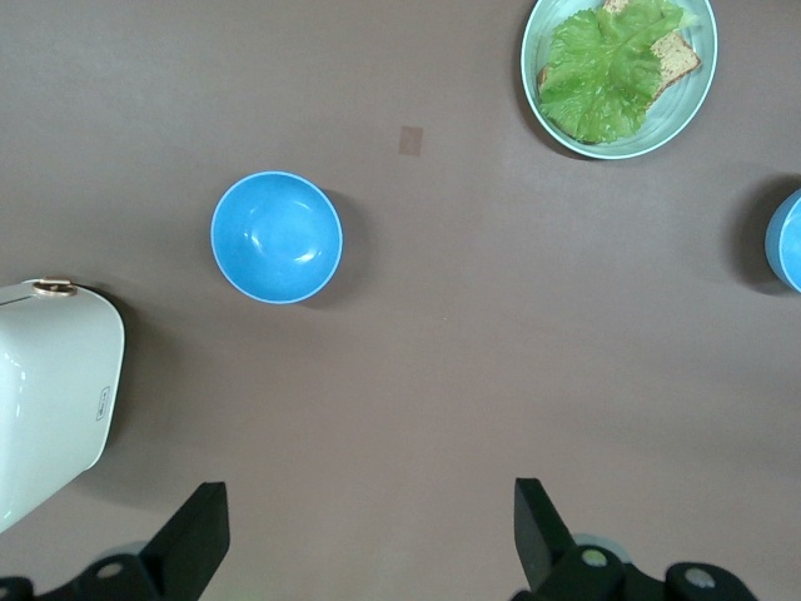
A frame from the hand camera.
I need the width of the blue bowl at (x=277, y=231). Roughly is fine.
~133 mm

